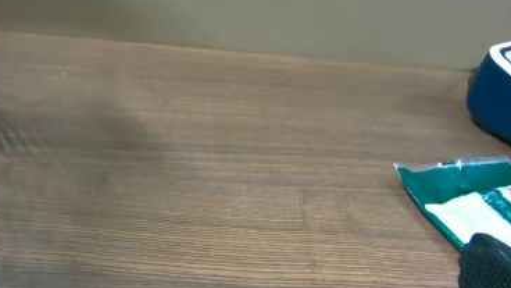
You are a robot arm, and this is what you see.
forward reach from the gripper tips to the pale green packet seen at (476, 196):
0.24 m
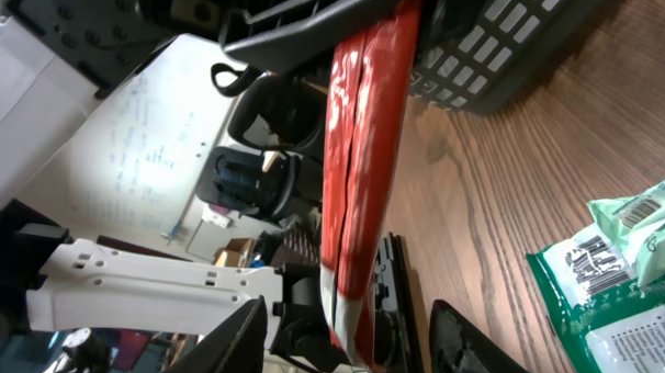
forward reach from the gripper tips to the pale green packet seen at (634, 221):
0.12 m
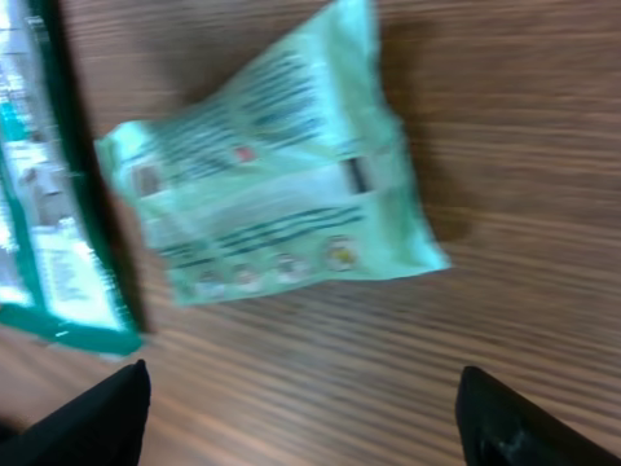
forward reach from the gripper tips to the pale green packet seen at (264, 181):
0.06 m
